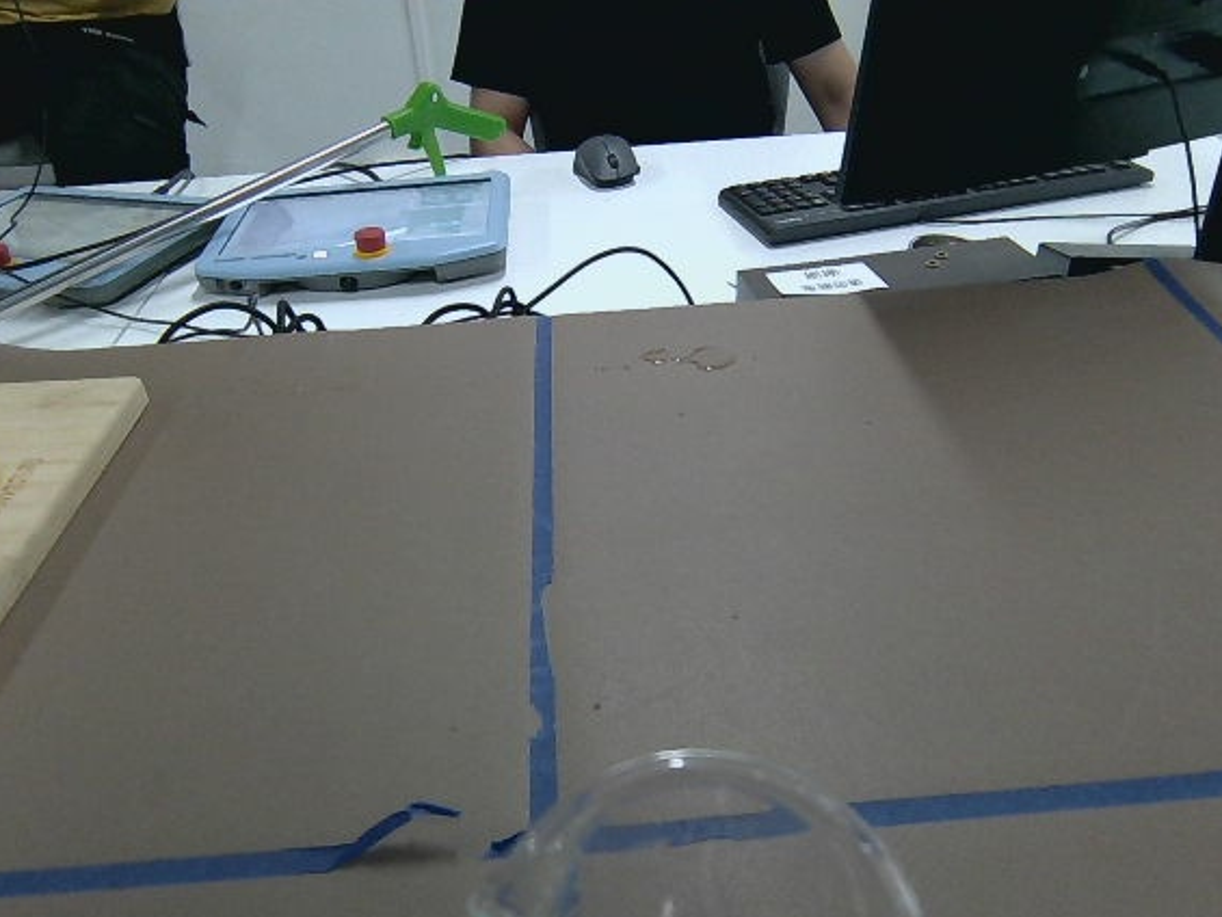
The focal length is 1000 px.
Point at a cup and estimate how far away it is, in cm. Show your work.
Position in the image: (701, 896)
Edge pixels: (476, 892), (911, 892)
Apparent span = 911 − 476 = 435 px
Physical span ≈ 13.4 cm
Depth = focal length × physical span / apparent span = 1000 × 13.4 / 435 = 30.8 cm
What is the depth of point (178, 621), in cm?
43.1
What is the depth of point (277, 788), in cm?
35.7
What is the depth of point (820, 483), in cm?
49.1
